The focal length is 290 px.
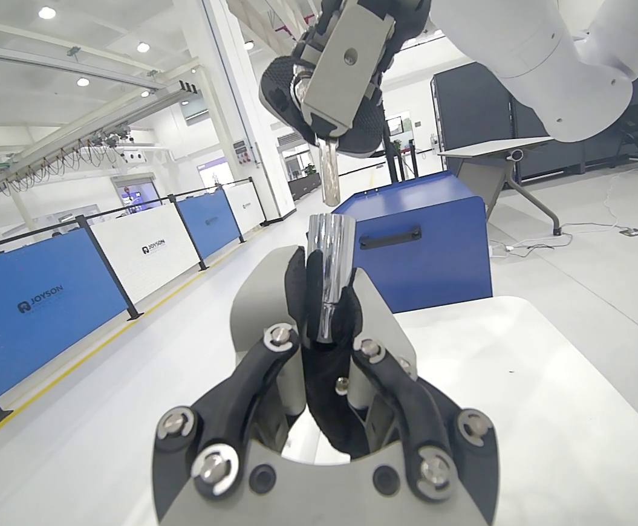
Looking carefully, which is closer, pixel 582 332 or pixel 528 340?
pixel 528 340

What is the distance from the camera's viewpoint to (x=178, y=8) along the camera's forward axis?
4205mm

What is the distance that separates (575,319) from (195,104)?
22.815 ft

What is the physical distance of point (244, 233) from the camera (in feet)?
20.277

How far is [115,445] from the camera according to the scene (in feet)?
4.638

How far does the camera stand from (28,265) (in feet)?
8.571

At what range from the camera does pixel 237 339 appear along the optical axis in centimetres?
9.1

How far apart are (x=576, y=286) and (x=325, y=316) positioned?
2035 millimetres

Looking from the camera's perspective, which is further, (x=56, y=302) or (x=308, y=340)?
(x=56, y=302)

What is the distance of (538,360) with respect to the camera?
414 millimetres

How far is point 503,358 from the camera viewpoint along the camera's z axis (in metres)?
0.440

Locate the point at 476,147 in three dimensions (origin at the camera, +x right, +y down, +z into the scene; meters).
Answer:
(1.572, -1.160, 2.845)

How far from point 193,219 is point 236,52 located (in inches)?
110.86

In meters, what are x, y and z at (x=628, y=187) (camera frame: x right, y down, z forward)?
(3.138, -0.777, 2.672)

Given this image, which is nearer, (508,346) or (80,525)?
(508,346)

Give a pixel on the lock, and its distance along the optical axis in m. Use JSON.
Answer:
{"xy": [332, 241], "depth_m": 0.116}

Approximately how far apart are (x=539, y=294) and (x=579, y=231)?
1.047 metres

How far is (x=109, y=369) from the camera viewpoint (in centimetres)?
227.3
